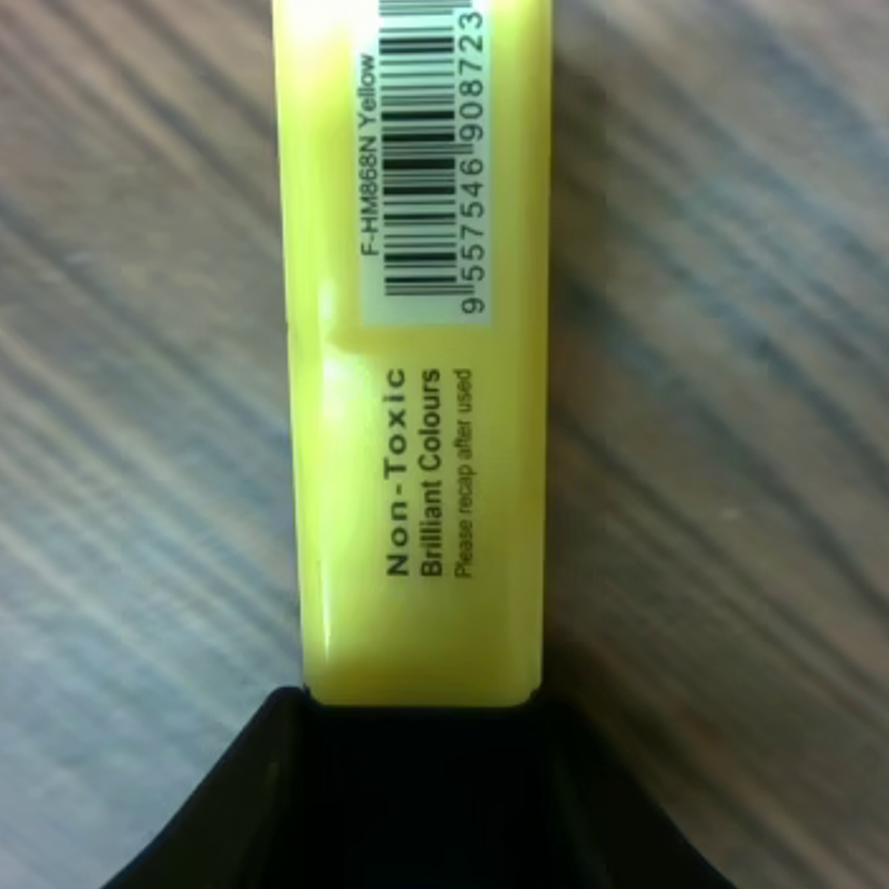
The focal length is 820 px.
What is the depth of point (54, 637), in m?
0.103
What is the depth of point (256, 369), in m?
0.094
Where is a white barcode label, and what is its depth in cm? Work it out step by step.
Pixel: (425, 205)
Endpoints: (358, 161), (489, 159)
Apparent size = sqrt((489 - 358)^2 + (161 - 159)^2) = 131 px
Actual size: about 1.2 cm
Distance from the camera = focal length * actual size / apparent size = 820 * 1.2 / 131 = 7.5 cm
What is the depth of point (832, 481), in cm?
9.0
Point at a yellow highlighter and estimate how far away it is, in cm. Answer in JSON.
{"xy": [412, 786], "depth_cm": 8.3}
